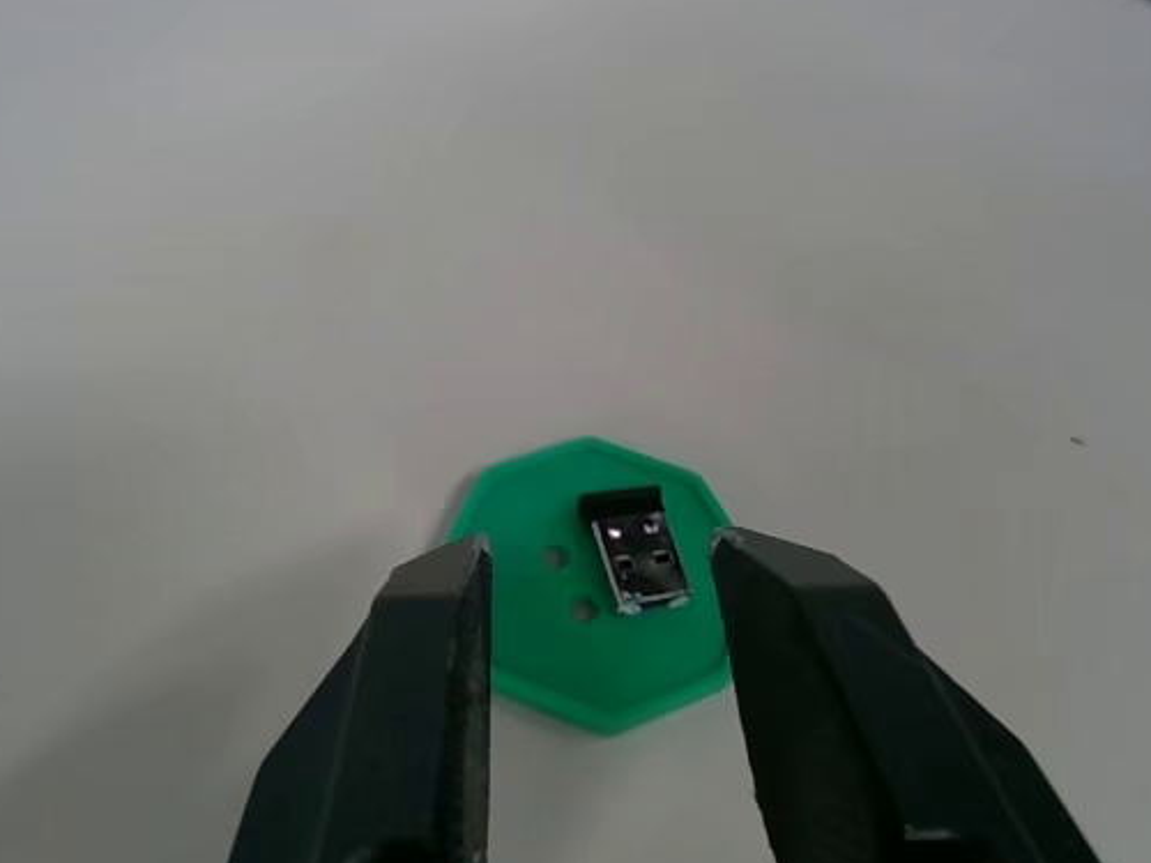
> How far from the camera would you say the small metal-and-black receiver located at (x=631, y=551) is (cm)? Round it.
14 cm
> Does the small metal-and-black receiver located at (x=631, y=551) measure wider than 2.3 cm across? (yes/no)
No
